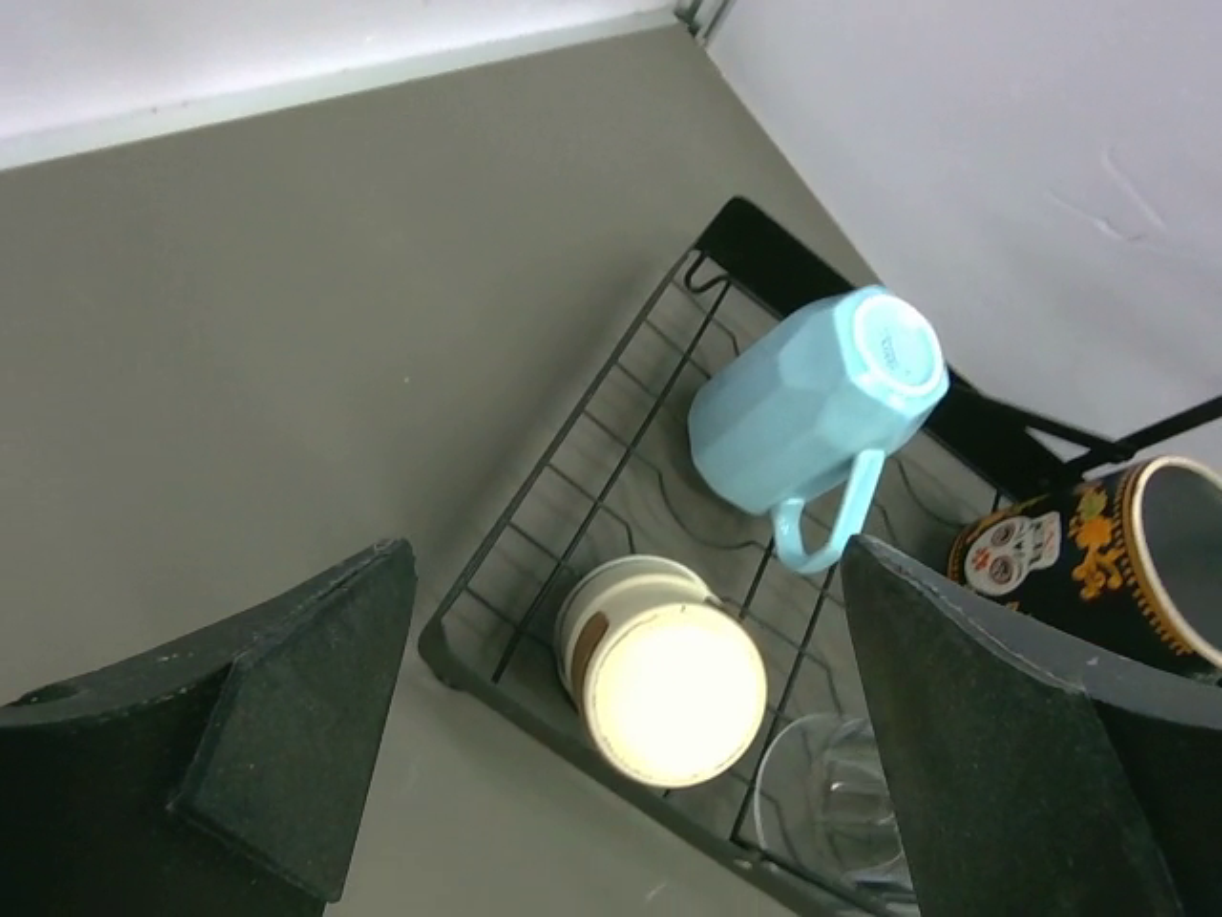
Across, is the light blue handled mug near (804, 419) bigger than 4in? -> no
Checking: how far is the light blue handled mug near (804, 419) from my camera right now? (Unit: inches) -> about 12.6in
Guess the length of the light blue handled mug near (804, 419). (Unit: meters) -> about 0.123m
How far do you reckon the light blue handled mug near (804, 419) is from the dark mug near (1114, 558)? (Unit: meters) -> about 0.153m
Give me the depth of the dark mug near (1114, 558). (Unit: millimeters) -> about 328mm
